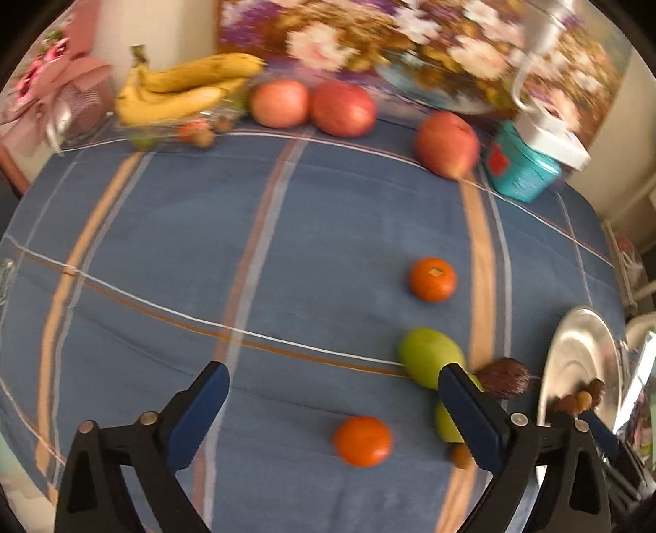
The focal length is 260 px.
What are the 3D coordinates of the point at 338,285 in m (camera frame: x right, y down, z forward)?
(0.009, 0.015, 0.209)

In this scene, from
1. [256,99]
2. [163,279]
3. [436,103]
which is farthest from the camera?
[436,103]

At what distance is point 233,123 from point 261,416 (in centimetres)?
32.6

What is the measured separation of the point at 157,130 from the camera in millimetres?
239

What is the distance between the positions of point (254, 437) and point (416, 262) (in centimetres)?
18.8

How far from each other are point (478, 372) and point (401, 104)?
0.336 m

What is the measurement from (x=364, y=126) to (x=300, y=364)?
10.35 inches

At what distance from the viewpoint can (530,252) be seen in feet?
0.797

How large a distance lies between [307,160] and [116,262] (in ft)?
0.756

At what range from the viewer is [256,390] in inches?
6.63

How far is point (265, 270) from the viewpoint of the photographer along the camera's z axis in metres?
0.210

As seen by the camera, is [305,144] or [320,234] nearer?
[320,234]

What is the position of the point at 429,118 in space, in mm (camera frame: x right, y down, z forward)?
(116, -174, 249)

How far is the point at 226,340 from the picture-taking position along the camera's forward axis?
0.598 feet

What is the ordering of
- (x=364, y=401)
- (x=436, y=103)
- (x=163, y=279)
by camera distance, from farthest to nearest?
(x=436, y=103) → (x=163, y=279) → (x=364, y=401)

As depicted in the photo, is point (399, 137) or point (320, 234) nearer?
point (320, 234)

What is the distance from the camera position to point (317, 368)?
180 millimetres

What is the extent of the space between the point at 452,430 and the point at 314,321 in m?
0.136

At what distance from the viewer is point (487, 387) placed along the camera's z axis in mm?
163

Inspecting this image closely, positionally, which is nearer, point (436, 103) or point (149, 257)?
point (149, 257)

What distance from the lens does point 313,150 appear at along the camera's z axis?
0.898ft

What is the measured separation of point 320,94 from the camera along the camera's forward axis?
25.8 cm

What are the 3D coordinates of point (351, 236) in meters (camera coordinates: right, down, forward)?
(0.020, -0.027, 0.229)
